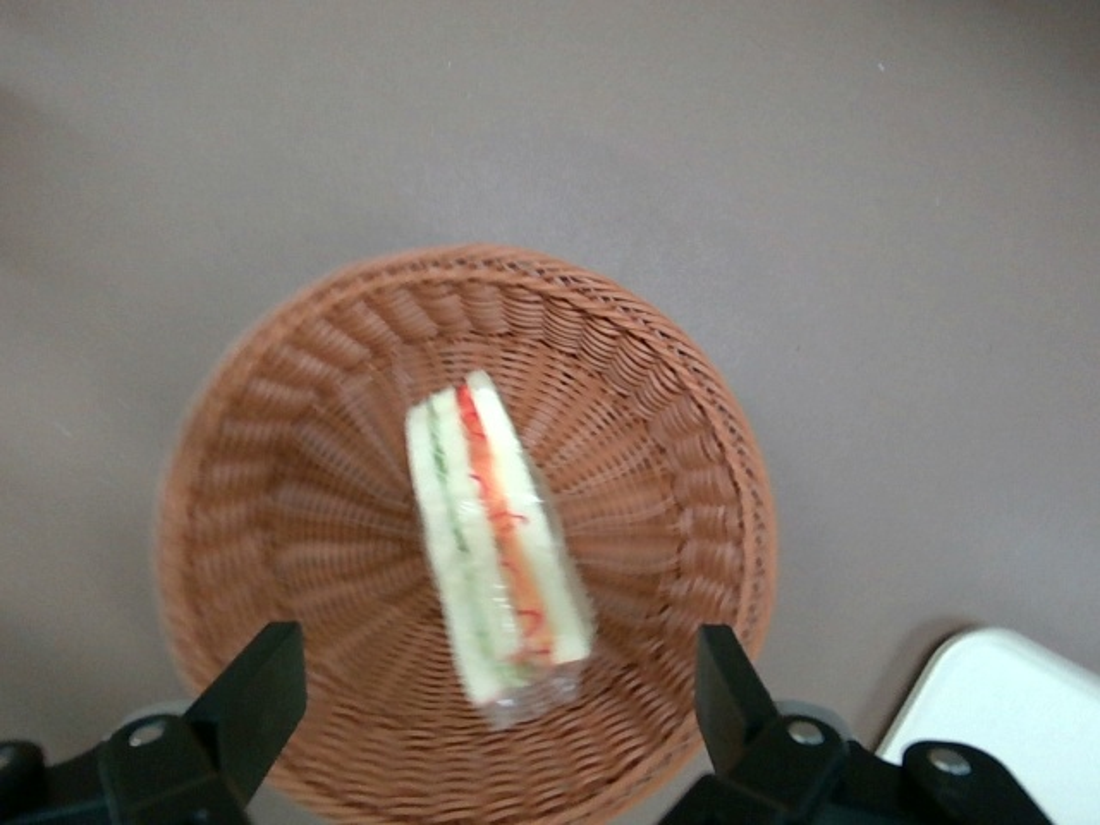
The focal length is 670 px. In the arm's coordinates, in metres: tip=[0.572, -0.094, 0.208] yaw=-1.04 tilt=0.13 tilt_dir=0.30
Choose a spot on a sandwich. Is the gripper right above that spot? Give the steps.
Sandwich: pixel (490, 535)
Going straight down, the gripper lands at: (515, 546)
Error right in the picture ≈ -0.010 m
Error up in the picture ≈ 0.003 m
Picture right, in the arm's axes = (cos(yaw), sin(yaw)) = (cos(-1.04), sin(-1.04)) = (0.506, -0.862)
Picture up, in the arm's axes = (-sin(yaw), cos(yaw)) = (0.862, 0.506)
Move = error right × picture right + error up × picture up = -0.010 × (0.506, -0.862) + 0.003 × (0.862, 0.506) = (-0.002, 0.010) m
Goal = tip + move = (0.572, -0.094) + (-0.002, 0.010) = (0.570, -0.084) m
Distance to move = √((-0.002)² + 0.010²) = 0.010 m
Lined up (within 0.02 m)? 0.010 < 0.02, so yes
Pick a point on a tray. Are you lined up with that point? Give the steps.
Tray: pixel (1014, 705)
Going straight down, the gripper lands at: (515, 546)
Error right in the picture ≈ 0.283 m
Error up in the picture ≈ -0.124 m
Picture right, in the arm's axes = (cos(yaw), sin(yaw)) = (cos(-1.04), sin(-1.04)) = (0.506, -0.862)
Picture up, in the arm's axes = (-sin(yaw), cos(yaw)) = (0.862, 0.506)
Move = error right × picture right + error up × picture up = 0.283 × (0.506, -0.862) + (-0.124) × (0.862, 0.506) = (0.036, -0.307) m
Goal = tip + move = (0.572, -0.094) + (0.036, -0.307) = (0.608, -0.401) m
Distance to move = √(0.036² + (-0.307)²) = 0.309 m
Lined up (within 0.02 m)? 0.309 ≥ 0.02, so no
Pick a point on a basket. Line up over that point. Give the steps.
Basket: pixel (311, 499)
Going straight down, the gripper lands at: (515, 546)
Error right in the picture ≈ -0.110 m
Error up in the picture ≈ 0.006 m
Picture right, in the arm's axes = (cos(yaw), sin(yaw)) = (cos(-1.04), sin(-1.04)) = (0.506, -0.862)
Picture up, in the arm's axes = (-sin(yaw), cos(yaw)) = (0.862, 0.506)
Move = error right × picture right + error up × picture up = -0.110 × (0.506, -0.862) + 0.006 × (0.862, 0.506) = (-0.050, 0.098) m
Goal = tip + move = (0.572, -0.094) + (-0.050, 0.098) = (0.522, 0.004) m
Distance to move = √((-0.050)² + 0.098²) = 0.110 m
Lined up before moving (within 0.02 m)? 0.110 ≥ 0.02, so no
